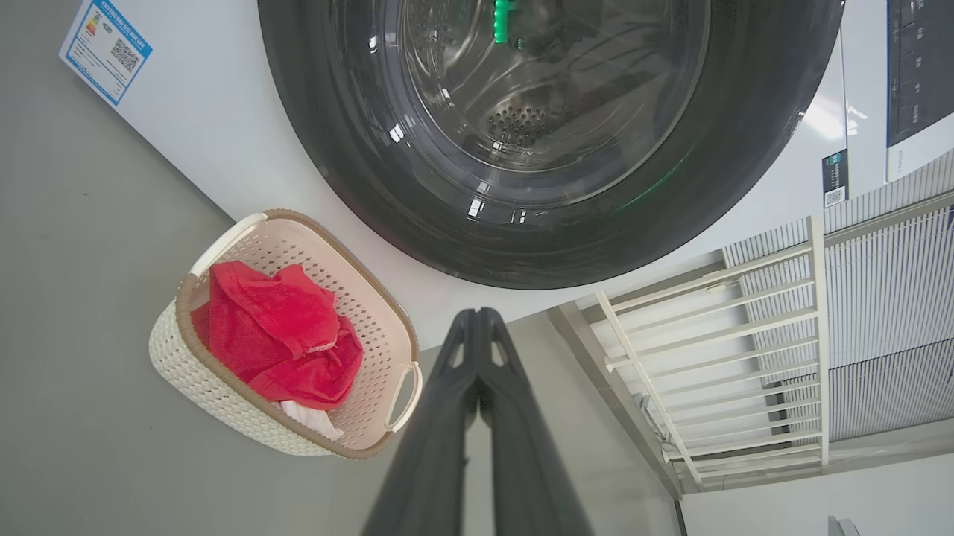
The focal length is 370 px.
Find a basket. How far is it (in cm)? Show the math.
Pixel: (276, 239)
Opposite edges: (233, 427), (362, 266)
Span in pixels = sqrt((362 - 233)**2 + (427 - 266)**2) = 206 px
True span ~ 23.0 cm
Depth = focal length * true span / span in pixels = 370 * 23.0 / 206 = 41.3 cm
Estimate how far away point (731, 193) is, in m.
0.34
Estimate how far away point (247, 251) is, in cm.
40.5
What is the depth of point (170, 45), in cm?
35.0
